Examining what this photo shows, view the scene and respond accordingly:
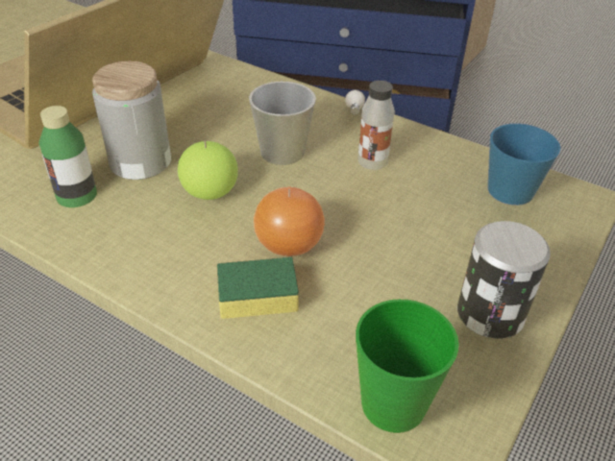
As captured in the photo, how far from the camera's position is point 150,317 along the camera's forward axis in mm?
709

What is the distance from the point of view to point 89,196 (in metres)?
0.84

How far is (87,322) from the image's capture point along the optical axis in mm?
1504

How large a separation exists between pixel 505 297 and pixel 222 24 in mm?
2303

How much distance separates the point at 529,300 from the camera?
66.1 centimetres

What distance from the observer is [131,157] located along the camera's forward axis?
0.85 meters

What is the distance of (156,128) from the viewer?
84.8cm

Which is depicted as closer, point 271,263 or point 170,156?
point 271,263

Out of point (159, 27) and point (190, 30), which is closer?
point (159, 27)

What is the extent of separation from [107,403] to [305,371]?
82.8 centimetres

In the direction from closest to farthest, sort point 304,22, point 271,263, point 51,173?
point 271,263 < point 51,173 < point 304,22

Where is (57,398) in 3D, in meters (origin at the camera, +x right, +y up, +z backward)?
(-0.522, -0.350, -1.352)

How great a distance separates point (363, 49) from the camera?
1.79 meters

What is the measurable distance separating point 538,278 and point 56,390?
1088mm

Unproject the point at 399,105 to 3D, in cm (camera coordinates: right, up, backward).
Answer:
(26.3, 35.9, -185.5)

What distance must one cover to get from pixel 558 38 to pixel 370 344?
7.979 ft

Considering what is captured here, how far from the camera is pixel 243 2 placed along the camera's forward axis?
1.73 metres

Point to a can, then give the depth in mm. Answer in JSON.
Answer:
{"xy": [502, 279], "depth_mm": 634}
